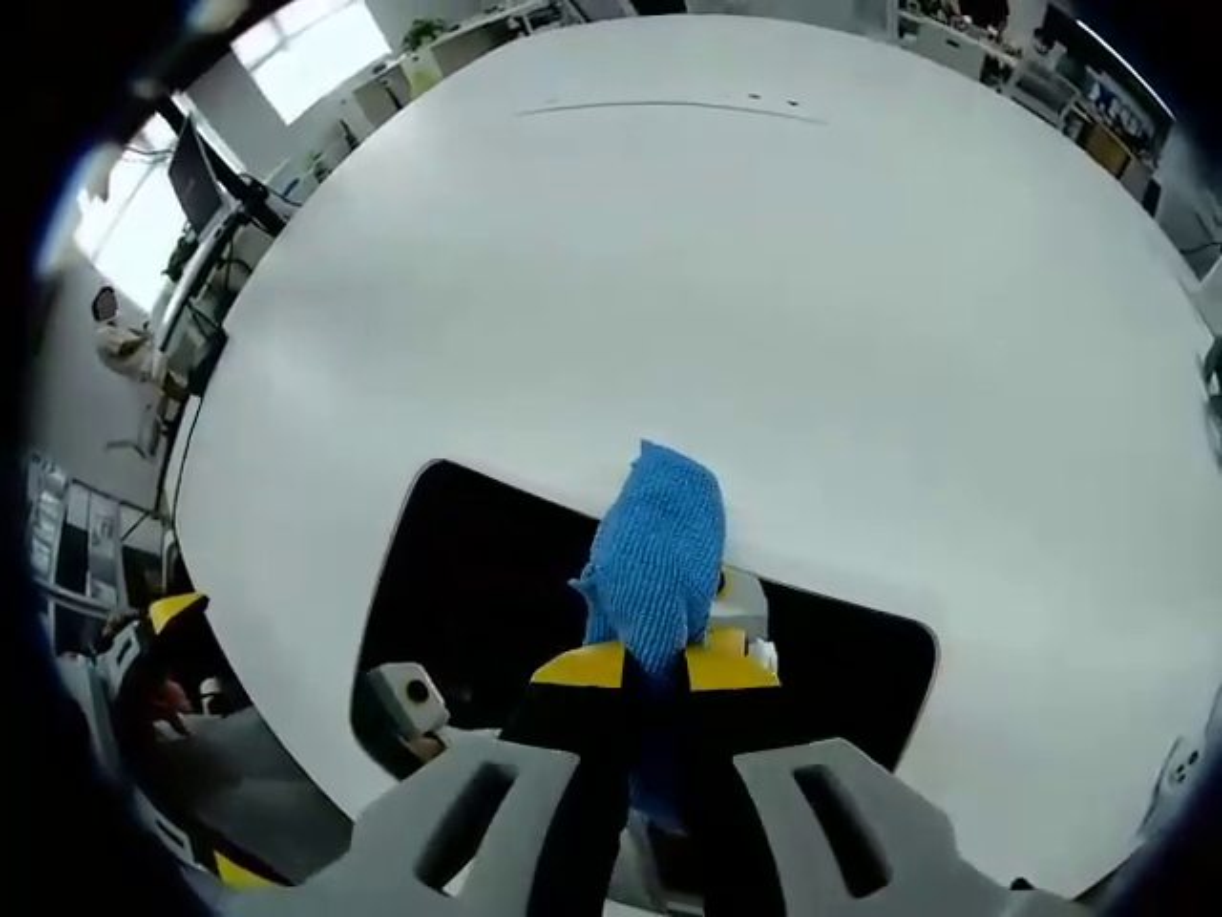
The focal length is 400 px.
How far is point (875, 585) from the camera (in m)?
0.12
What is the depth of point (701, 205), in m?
0.19
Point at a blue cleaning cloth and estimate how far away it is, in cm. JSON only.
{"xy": [646, 583], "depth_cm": 10.2}
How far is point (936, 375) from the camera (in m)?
0.14
